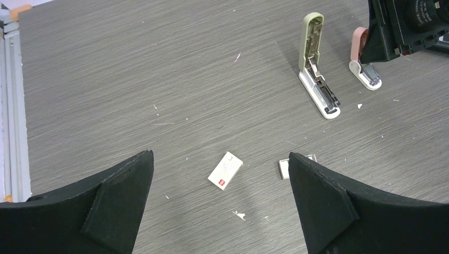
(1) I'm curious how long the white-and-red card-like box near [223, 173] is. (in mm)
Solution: 53mm.
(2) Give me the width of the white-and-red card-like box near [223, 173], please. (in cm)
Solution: 3cm.
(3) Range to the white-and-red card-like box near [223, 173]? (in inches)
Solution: 14in.
